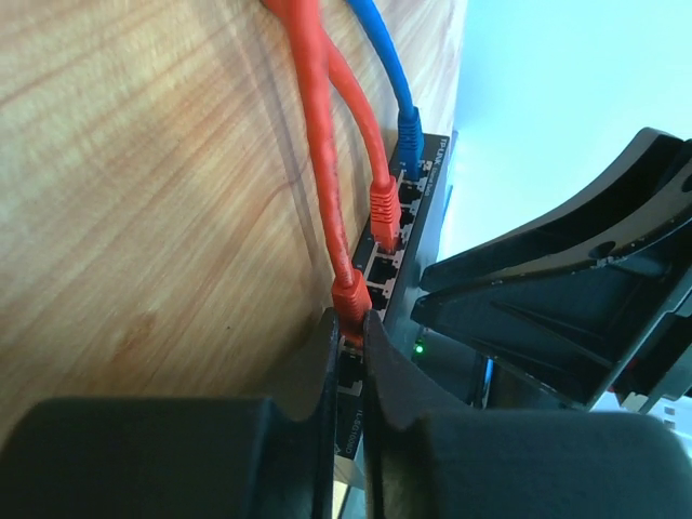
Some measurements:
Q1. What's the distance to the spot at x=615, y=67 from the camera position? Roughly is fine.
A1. around 17 inches

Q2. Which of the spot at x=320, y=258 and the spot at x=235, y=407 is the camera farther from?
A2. the spot at x=320, y=258

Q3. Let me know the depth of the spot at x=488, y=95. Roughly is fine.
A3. around 20 inches

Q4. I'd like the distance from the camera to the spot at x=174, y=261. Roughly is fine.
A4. around 3 inches

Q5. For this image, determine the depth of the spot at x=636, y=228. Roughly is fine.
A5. around 6 inches

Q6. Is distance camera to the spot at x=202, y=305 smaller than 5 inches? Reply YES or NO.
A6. YES

